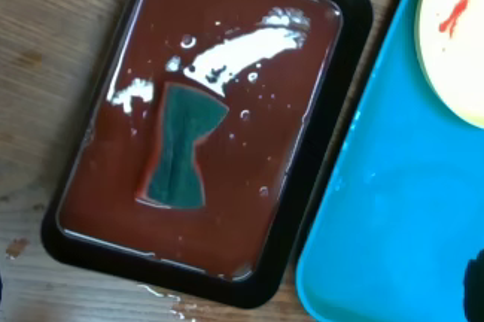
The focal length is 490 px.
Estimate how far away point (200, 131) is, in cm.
39.3
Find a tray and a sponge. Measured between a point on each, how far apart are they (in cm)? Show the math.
Tray: pixel (416, 210), depth ≈ 45.4 cm
Sponge: pixel (194, 112), depth ≈ 39.1 cm
Offset in the image plane ≈ 22.4 cm
Depth offset = 45.4 − 39.1 = 6.3 cm
Distance = √(offset in the image plane² + depth offset²) = √(22.4² + 6.3²) = 23.3 cm
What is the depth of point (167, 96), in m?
0.385
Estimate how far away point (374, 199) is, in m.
0.442
